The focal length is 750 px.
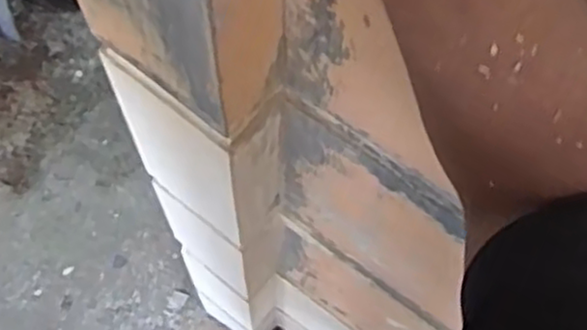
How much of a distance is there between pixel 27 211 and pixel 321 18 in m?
1.69

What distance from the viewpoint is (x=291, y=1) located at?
537 mm

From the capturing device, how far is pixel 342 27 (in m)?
0.53

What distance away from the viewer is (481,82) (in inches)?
12.56

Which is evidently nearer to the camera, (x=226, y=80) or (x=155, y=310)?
(x=226, y=80)

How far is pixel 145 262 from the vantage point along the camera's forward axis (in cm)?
198.2

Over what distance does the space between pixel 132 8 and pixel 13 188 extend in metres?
1.65

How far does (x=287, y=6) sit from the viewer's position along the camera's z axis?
0.55 m

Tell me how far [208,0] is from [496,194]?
210 mm

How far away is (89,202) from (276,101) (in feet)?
4.76

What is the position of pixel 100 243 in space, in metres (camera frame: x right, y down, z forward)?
(-0.521, 0.213, 2.000)

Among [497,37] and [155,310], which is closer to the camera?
[497,37]

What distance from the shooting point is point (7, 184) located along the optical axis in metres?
2.05

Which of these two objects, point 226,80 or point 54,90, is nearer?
point 226,80

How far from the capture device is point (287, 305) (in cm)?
157.7

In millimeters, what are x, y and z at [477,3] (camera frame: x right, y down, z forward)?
(72, -64, 301)

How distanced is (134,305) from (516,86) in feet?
5.77

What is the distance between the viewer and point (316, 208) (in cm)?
89.7

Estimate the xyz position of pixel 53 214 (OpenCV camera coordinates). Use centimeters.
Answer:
(-65.6, 13.6, 202.1)

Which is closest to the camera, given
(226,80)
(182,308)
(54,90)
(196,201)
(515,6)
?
(515,6)

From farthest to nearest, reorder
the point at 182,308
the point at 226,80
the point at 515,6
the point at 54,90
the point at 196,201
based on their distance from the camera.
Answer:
the point at 54,90 > the point at 182,308 > the point at 196,201 > the point at 226,80 > the point at 515,6

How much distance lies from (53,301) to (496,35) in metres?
1.85

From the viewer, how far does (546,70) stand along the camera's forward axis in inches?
12.52
